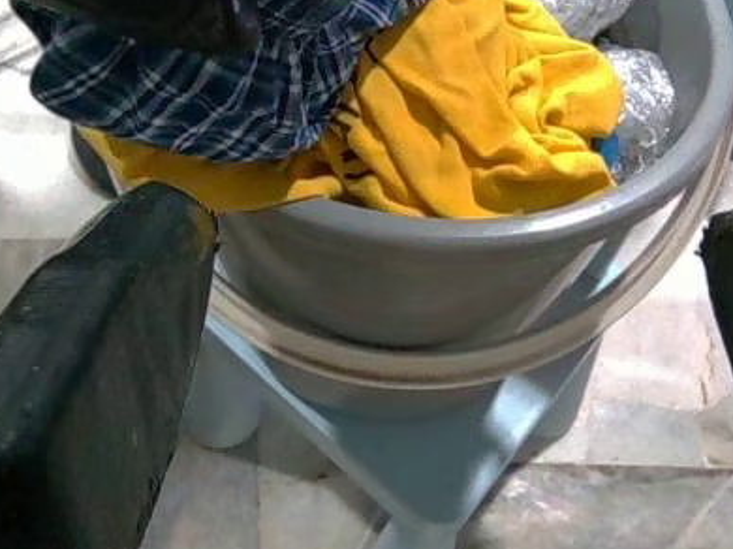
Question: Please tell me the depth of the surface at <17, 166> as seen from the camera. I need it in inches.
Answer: 41.3 inches

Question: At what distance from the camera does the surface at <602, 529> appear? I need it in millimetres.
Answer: 837 millimetres

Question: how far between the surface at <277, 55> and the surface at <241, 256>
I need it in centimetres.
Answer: 14.9 centimetres

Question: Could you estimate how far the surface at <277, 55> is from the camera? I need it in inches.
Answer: 10.3 inches

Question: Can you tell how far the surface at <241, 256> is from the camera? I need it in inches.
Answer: 15.4 inches

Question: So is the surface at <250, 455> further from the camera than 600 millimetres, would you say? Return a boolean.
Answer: true

